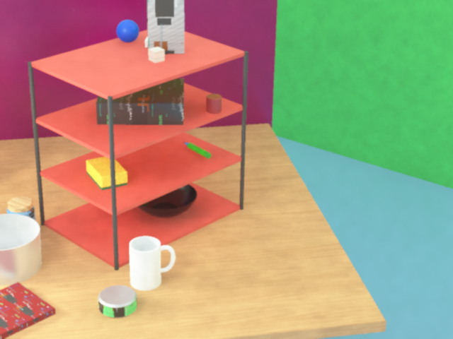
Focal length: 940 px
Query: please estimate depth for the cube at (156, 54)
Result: Approx. 7.3 ft.
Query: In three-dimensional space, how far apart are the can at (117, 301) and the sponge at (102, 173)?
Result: Approx. 1.2 ft.
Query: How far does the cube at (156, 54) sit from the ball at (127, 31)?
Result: Approx. 0.5 ft.
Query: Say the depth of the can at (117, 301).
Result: Approx. 6.7 ft.
